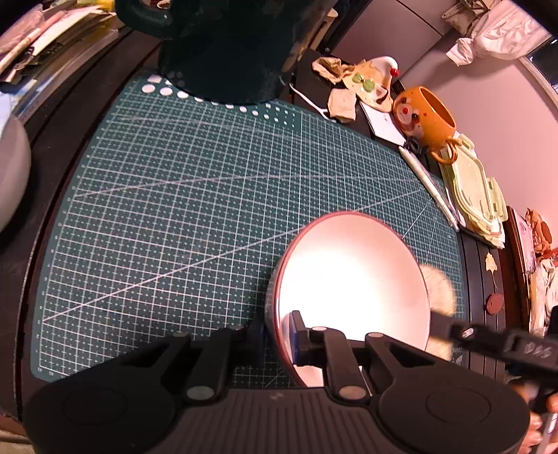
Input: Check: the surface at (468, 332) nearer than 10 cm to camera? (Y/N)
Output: N.
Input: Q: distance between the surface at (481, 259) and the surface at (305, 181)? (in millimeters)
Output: 349 mm.
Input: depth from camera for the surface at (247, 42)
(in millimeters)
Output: 161 mm.
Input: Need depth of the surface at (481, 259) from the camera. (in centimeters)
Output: 34.0 cm.
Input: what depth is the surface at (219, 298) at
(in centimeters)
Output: 17.1 cm.
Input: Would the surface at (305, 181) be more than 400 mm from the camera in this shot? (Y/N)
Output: N.
